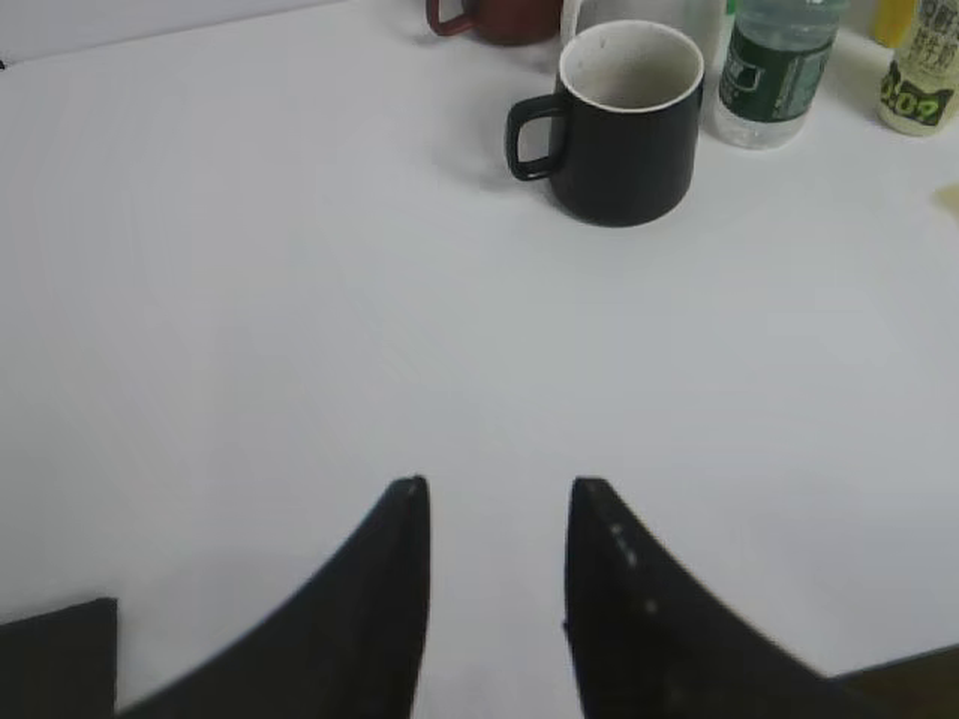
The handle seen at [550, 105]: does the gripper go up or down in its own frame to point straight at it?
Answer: Up
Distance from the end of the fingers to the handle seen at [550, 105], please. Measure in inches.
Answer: 13.4 inches
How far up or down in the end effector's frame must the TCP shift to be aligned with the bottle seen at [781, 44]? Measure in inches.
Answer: 3.0 inches up
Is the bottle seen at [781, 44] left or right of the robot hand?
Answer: Right
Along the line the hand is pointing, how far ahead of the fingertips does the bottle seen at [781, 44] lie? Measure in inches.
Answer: 14.0 inches
